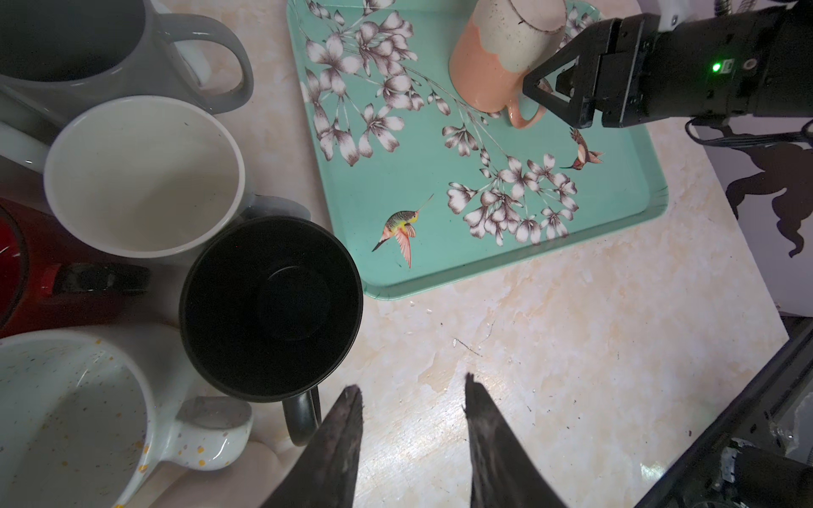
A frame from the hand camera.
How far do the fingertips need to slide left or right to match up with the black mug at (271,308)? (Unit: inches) With respect to the gripper tips, the lateral displacement of the black mug at (271,308) is 4.6 in left.
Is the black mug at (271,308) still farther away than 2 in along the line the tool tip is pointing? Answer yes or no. yes
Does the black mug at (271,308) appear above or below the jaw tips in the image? In the image, the black mug at (271,308) is above the jaw tips.
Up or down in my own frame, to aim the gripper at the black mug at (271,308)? For pointing at the black mug at (271,308), the required vertical shift in the end effector's frame is down.
